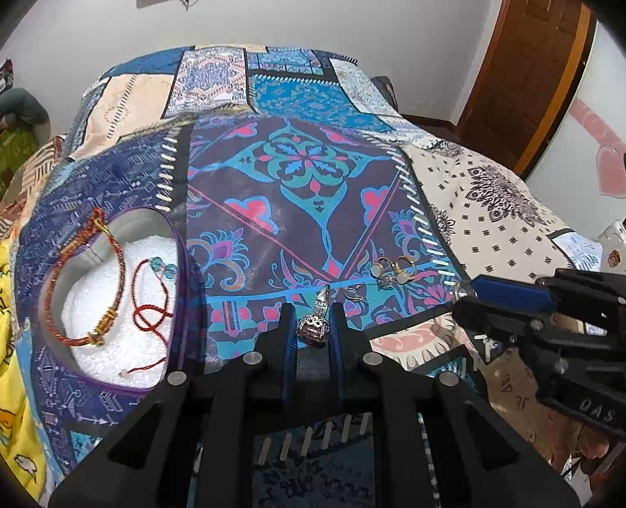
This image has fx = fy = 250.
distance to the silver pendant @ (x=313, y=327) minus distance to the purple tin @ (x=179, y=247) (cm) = 2.3
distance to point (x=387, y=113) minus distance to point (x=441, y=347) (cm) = 35.2
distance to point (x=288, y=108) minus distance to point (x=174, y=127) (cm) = 20.7
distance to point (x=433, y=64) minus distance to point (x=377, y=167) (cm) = 102.4
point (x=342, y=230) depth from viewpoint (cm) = 16.9
